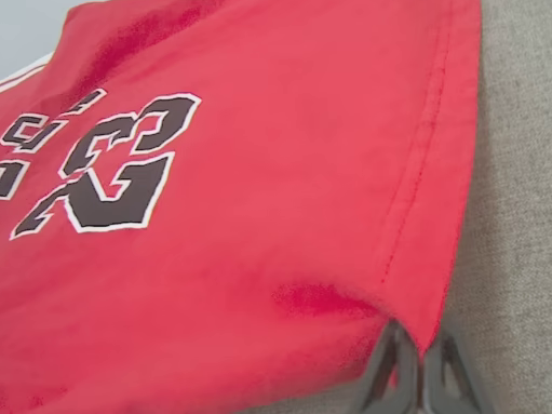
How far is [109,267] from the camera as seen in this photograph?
8.84 inches

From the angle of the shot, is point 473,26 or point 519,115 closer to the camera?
point 519,115

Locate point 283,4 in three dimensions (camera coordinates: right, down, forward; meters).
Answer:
(0.006, -0.101, 0.293)

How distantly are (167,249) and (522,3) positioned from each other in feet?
0.547

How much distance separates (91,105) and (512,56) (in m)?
0.230

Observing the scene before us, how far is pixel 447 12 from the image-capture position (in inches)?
8.43

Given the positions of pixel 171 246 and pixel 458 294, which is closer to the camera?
pixel 458 294

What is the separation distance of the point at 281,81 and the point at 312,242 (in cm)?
10.2

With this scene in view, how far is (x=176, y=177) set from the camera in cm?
23.7

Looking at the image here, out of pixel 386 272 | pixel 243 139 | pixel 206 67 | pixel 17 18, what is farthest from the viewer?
pixel 17 18

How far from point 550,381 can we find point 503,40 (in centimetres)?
13.6

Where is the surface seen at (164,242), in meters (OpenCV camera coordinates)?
(-0.039, 0.014, 0.214)

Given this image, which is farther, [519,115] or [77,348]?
[77,348]

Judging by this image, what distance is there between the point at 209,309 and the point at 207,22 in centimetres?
19.5

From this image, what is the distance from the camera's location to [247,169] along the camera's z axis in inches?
8.45

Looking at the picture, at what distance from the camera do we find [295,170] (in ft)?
0.652

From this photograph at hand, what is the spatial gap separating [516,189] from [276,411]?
99mm

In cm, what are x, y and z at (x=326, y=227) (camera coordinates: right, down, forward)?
(1.5, 0.6, 16.7)

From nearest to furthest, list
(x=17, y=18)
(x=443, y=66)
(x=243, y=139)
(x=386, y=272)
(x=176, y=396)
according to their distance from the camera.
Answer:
(x=386, y=272)
(x=176, y=396)
(x=443, y=66)
(x=243, y=139)
(x=17, y=18)

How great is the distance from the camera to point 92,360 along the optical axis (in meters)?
0.197

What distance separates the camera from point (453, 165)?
160 mm

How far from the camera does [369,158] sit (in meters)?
0.181

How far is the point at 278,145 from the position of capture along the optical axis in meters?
0.214
